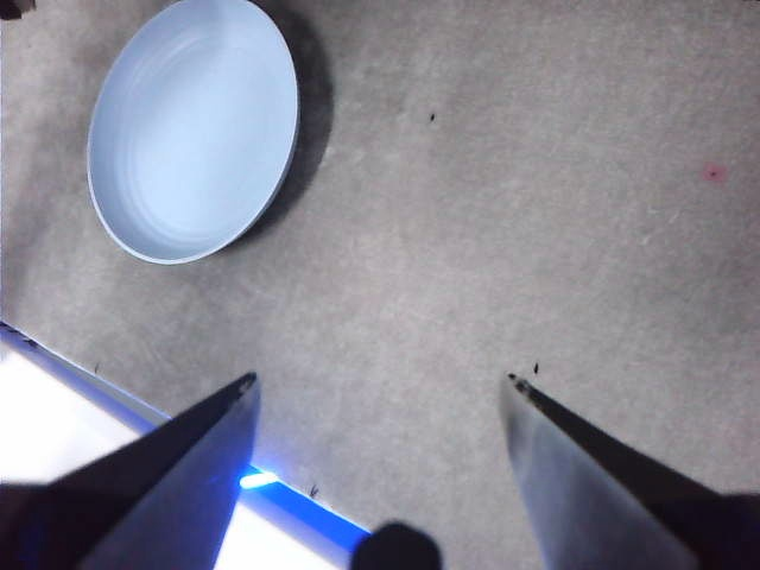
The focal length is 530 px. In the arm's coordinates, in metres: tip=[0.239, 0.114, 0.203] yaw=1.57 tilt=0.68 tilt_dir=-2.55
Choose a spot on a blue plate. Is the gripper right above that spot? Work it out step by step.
Blue plate: at (191, 132)
Going straight down, the gripper lands at: (530, 394)
Offset right in the picture ~ -0.247 m
Offset up in the picture ~ 0.193 m
Picture right, in the arm's axes = (cos(yaw), sin(yaw)) = (cos(1.57), sin(1.57)) = (0.001, 1.000)
Picture up, in the arm's axes = (-sin(yaw), cos(yaw)) = (-1.000, 0.001)
Move = offset right * picture right + offset up * picture up = -0.247 * (0.001, 1.000) + 0.193 * (-1.000, 0.001) = (-0.193, -0.247) m
New position = tip + move = (0.239, 0.114) + (-0.193, -0.247) = (0.046, -0.133) m
Distance to move = sqrt((-0.193)**2 + (-0.247)**2) = 0.313 m
Lined up (within 0.02 m)? 0.313 >= 0.02, so no
